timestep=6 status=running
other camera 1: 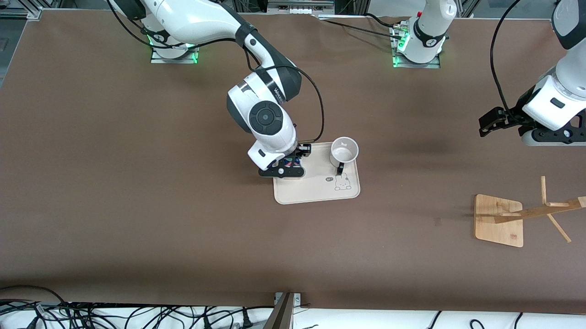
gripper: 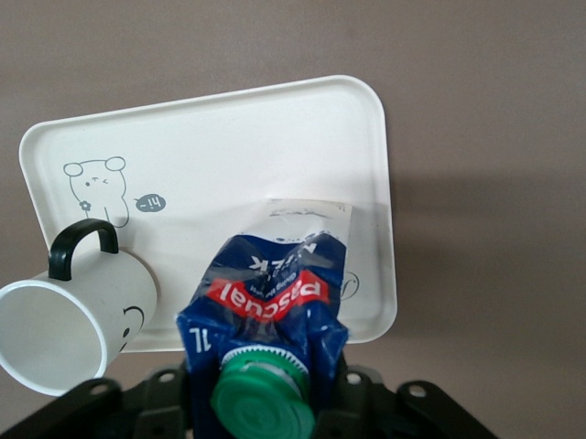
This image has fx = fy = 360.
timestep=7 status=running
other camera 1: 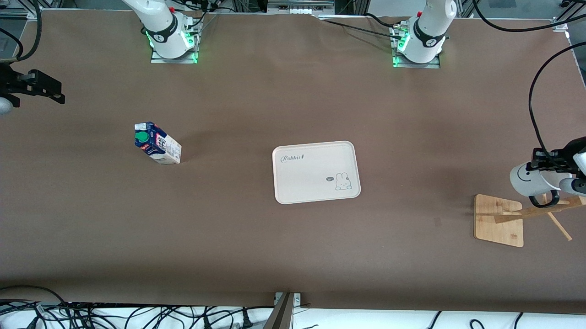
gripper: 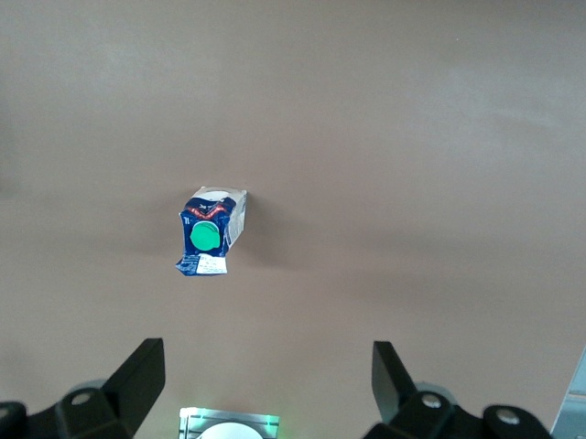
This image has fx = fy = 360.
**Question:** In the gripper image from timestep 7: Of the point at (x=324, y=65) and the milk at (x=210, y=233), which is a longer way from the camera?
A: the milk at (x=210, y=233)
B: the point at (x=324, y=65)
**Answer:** B

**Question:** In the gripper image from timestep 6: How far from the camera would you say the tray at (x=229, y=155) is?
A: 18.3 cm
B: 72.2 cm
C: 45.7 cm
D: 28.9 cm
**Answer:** D

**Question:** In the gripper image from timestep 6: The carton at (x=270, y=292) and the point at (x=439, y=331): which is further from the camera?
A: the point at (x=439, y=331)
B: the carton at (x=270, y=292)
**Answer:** A

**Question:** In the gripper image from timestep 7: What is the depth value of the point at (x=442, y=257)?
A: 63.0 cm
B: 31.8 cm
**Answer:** A

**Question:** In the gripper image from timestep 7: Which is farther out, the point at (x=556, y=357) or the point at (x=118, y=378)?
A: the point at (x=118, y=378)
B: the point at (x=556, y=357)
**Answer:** B

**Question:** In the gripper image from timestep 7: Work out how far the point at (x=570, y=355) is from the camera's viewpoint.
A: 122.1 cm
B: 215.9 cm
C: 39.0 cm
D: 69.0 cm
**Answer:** D

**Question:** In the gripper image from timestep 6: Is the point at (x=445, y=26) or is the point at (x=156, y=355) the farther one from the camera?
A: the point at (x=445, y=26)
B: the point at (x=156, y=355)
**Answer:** B

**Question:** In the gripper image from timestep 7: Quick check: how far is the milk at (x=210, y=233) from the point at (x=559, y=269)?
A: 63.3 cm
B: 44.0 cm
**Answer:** A

